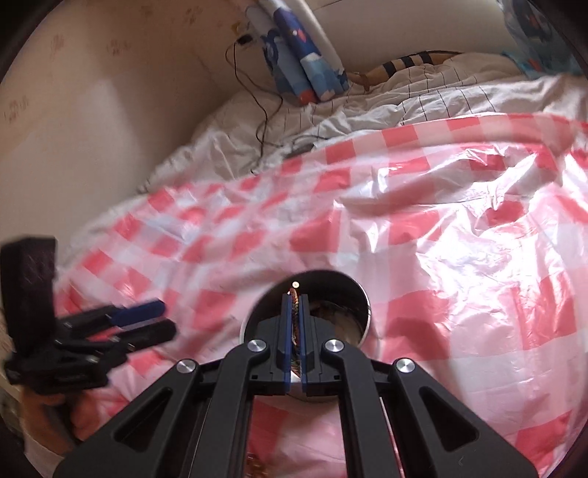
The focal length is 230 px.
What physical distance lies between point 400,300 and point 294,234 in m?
0.144

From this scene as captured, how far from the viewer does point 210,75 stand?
33.61 inches

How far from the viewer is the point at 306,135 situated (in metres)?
0.537

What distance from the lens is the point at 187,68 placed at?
2.441ft

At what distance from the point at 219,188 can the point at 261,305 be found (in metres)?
0.435

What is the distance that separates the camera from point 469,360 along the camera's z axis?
3.86 inches

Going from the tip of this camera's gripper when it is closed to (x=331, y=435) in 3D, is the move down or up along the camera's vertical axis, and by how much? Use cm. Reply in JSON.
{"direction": "down", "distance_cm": 9.1}

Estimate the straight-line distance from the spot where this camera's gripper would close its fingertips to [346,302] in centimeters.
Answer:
6.0

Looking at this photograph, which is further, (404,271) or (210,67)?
(210,67)

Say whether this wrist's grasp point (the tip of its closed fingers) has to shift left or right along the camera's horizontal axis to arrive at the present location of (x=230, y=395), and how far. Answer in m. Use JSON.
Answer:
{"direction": "left", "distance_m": 0.020}

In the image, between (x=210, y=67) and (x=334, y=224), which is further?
(x=210, y=67)

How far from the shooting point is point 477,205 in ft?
0.603

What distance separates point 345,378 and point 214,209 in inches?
19.06

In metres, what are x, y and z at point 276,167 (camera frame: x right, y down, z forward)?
(-0.041, -0.180, 0.487)

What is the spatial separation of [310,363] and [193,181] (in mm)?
634

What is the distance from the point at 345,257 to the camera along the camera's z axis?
23.0cm

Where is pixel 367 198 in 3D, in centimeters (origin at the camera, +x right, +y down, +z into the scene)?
(8.5, -5.7, 25.4)

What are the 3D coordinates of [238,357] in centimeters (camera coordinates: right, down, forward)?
(-2.0, 3.9, 7.1)

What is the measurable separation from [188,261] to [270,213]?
16.2cm

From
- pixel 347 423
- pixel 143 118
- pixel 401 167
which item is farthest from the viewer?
pixel 143 118

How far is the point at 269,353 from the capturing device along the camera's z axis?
3.06 inches

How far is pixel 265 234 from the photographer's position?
31.4cm

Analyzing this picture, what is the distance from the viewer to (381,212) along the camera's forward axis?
0.798ft

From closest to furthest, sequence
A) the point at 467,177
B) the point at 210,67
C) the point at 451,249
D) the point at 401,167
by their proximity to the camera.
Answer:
the point at 451,249, the point at 467,177, the point at 401,167, the point at 210,67

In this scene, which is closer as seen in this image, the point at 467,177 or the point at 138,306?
the point at 138,306

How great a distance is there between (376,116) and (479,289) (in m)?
0.485

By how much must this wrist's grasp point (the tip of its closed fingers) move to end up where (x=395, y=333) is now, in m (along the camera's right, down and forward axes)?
(0.077, 0.031, 0.025)
